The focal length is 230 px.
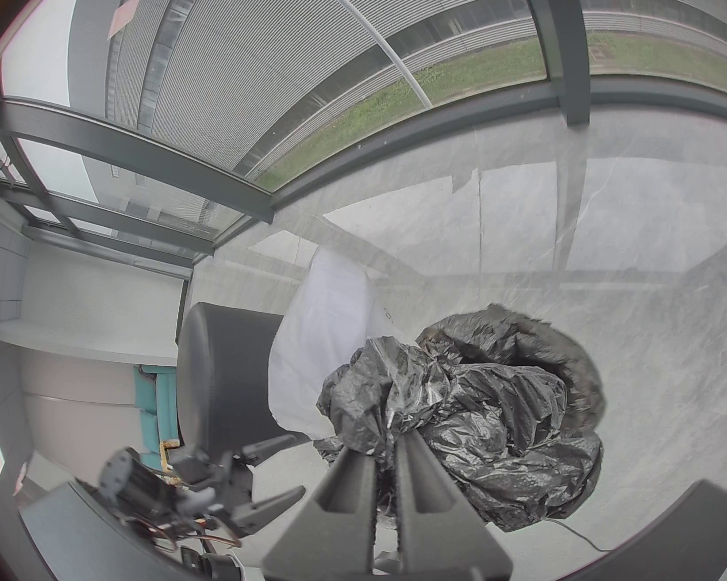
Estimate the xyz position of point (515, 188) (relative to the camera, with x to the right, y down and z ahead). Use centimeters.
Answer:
(37.1, -26.0, 47.2)

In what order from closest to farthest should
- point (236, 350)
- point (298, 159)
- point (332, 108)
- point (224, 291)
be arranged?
1. point (236, 350)
2. point (332, 108)
3. point (298, 159)
4. point (224, 291)

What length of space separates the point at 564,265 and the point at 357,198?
2.318 ft

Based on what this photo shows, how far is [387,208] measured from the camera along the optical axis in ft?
2.403

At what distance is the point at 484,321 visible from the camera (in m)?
0.250

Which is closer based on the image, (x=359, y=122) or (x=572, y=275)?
(x=572, y=275)

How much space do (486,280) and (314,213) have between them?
2.630 feet

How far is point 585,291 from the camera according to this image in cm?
33.7

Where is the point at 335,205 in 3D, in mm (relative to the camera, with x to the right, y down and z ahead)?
(-120, -352, 924)

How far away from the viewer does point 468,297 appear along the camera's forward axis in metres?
0.506

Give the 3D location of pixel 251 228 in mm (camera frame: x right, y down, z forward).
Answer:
(-805, -448, 1545)

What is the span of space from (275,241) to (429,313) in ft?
3.223

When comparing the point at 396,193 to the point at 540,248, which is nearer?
the point at 540,248

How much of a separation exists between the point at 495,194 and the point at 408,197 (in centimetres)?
26.9

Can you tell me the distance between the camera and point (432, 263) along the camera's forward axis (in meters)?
0.588

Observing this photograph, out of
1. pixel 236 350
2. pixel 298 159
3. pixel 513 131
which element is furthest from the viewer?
pixel 298 159

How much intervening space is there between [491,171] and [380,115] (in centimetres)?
44.1

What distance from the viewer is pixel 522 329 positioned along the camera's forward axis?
0.737 ft

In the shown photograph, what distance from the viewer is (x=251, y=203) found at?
48.00 inches

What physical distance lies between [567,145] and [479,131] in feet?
0.859

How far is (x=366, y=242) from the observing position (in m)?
0.762

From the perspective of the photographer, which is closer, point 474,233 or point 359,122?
point 474,233

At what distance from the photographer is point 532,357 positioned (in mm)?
211
